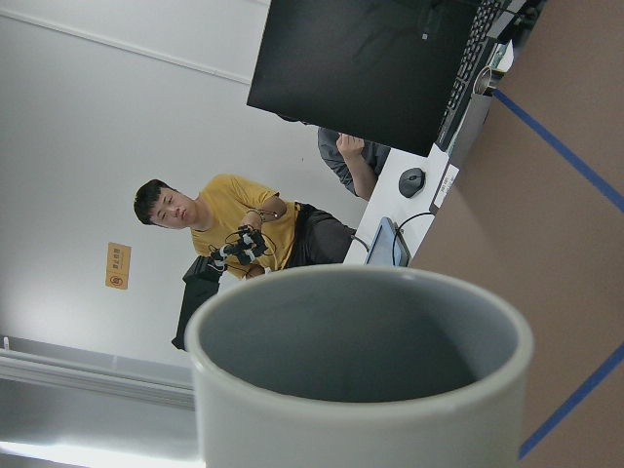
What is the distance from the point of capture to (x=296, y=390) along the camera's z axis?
14.9cm

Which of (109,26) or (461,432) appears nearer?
(461,432)

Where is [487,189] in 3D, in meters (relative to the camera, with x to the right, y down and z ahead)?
(0.238, -0.059, 0.618)

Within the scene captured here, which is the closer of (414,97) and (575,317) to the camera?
(575,317)

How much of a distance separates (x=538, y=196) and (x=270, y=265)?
1760 mm

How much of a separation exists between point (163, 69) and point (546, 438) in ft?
8.255

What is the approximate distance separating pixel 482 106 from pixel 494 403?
0.760 meters

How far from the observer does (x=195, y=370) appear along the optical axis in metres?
0.101

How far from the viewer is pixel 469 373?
0.126m

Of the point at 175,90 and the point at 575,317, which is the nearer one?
the point at 575,317

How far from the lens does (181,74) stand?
2.462m

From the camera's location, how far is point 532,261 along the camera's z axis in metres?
0.494

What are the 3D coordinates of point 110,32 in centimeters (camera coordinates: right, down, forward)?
(-105.1, -103.8, 233.5)

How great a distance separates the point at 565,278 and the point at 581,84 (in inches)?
8.27

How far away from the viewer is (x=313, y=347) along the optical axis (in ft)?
0.481

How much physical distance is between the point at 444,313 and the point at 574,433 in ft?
1.144

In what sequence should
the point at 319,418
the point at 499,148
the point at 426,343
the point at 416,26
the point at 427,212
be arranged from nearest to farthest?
1. the point at 319,418
2. the point at 426,343
3. the point at 499,148
4. the point at 416,26
5. the point at 427,212

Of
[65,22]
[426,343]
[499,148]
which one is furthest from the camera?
[65,22]

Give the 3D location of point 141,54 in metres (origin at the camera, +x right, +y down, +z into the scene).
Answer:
(-0.913, -0.951, 2.401)

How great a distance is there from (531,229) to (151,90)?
2419mm

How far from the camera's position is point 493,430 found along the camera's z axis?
8.6 centimetres

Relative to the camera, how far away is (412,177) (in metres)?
1.124

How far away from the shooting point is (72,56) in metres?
2.390
